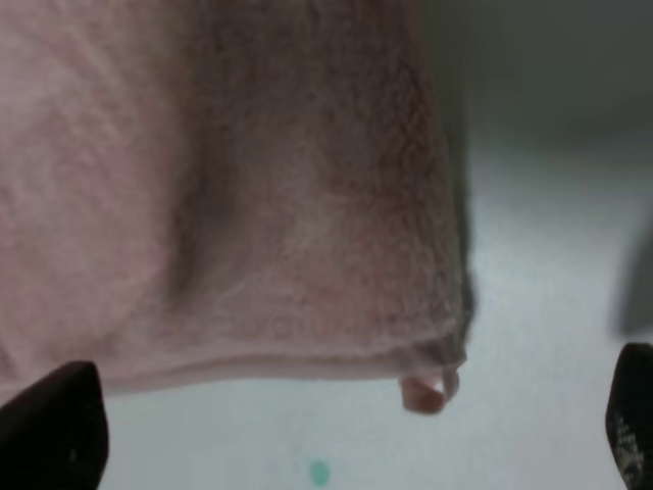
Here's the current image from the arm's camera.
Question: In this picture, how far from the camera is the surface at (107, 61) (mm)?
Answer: Approximately 126 millimeters

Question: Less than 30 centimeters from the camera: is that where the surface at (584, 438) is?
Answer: Yes

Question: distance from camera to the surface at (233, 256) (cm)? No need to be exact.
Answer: Approximately 13 centimeters

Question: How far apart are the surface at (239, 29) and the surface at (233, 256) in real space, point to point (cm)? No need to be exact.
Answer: Approximately 5 centimeters

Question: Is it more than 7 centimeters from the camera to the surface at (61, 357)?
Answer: Yes

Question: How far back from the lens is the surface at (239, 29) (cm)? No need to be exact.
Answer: Approximately 12 centimeters

